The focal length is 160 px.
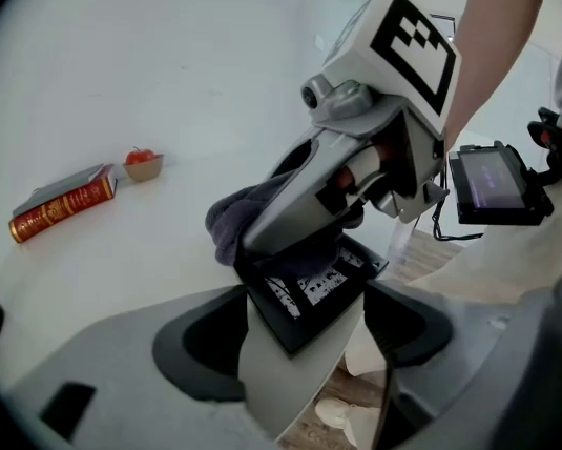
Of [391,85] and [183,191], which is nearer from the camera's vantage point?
[391,85]

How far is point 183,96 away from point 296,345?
2.156ft

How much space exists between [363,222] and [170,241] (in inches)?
9.73

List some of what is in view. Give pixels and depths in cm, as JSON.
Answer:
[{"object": "cloth", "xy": [237, 224], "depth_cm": 12.4}]

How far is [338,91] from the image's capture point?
88 mm

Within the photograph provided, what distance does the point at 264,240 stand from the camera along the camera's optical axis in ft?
0.39

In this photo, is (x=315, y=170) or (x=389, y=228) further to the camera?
(x=389, y=228)

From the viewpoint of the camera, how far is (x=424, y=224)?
1.48 m

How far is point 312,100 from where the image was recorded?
108 mm

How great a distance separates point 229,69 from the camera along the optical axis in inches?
16.78

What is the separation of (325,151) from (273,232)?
0.07 meters

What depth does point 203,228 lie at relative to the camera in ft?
0.63

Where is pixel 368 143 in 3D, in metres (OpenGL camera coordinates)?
(0.057, 0.053, -0.086)

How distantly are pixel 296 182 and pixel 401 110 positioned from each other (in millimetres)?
79

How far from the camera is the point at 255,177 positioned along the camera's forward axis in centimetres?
35.6

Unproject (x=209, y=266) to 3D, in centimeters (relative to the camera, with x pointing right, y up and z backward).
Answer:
(-6.7, -3.9, -14.4)

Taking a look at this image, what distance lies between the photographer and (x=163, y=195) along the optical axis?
0.27 metres

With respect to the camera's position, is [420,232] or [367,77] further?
[420,232]
